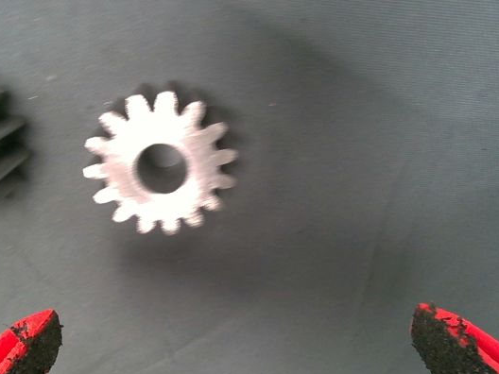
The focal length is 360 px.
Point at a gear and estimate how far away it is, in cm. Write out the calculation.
Position in the image: (148, 127)
Edge pixels: (158, 221), (162, 92)
Size in the image = √((162 - 158)² + (221 - 92)²) = 129 px
Real size ≈ 3.8 cm
Depth = focal length × real size / size in the image = 360 × 3.8 / 129 = 10.6 cm
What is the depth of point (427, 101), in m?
0.124
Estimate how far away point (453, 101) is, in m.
0.124
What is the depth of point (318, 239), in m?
0.147
